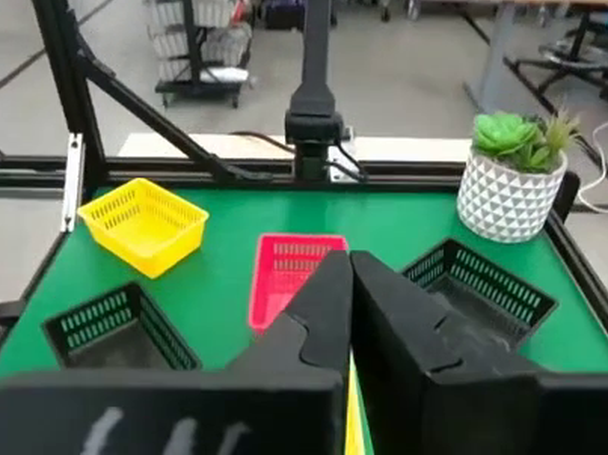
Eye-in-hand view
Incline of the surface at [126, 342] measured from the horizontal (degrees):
1
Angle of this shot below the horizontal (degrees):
42
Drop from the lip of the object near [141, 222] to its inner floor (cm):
5.2
